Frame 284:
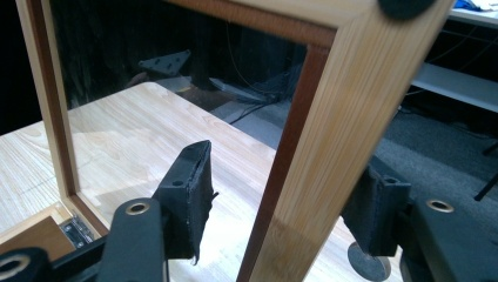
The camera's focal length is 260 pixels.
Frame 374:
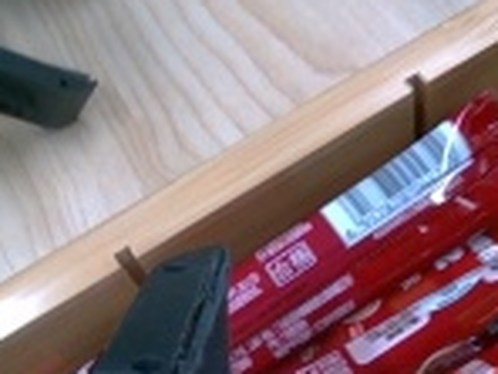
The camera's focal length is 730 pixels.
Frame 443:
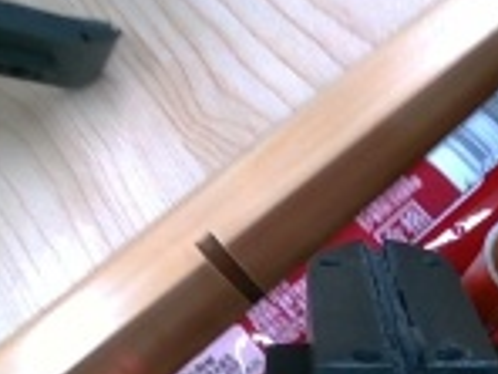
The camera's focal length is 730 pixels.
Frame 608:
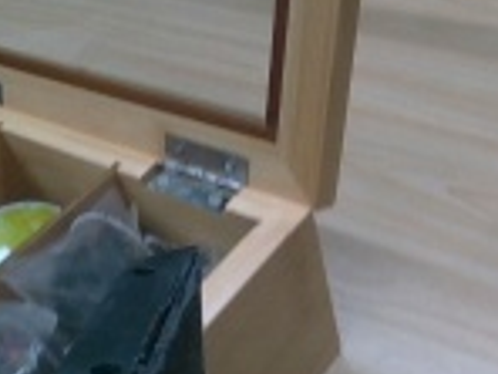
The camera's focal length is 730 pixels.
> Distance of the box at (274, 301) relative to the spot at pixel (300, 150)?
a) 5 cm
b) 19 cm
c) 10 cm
a)
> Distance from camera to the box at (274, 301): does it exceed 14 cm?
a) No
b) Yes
b)
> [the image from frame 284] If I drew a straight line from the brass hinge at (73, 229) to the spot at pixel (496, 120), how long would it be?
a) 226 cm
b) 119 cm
a)
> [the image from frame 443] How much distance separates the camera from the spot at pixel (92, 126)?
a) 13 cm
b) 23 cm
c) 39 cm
b)
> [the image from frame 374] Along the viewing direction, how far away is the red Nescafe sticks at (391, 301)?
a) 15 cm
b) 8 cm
a)
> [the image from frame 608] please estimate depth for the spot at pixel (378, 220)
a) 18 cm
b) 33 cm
b)
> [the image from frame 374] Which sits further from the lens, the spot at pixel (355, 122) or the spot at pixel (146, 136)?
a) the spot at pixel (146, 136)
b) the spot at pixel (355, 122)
a)
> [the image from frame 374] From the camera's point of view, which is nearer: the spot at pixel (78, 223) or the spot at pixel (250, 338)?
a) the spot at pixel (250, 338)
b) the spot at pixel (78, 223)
a)
